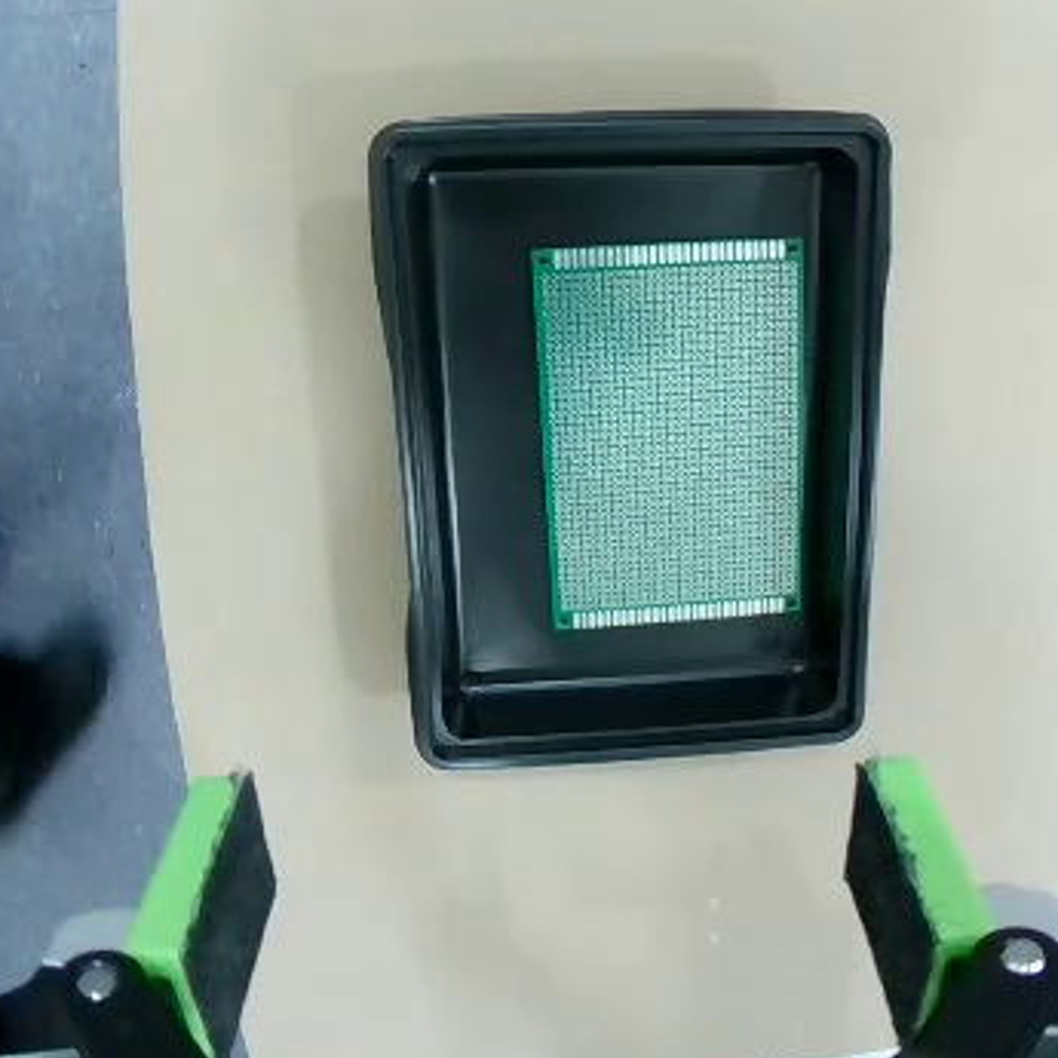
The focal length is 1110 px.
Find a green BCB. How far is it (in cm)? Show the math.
Pixel: (673, 433)
Edge pixels: (667, 244), (687, 621)
Span in pixels = sqrt((687 - 667)^2 + (621 - 244)^2) = 378 px
Actual span ≈ 11.8 cm
Depth = focal length * actual span / span in pixels = 1110 * 11.8 / 378 = 34.7 cm
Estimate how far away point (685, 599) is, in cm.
34.5
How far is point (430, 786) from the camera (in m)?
0.362
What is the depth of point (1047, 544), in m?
0.353
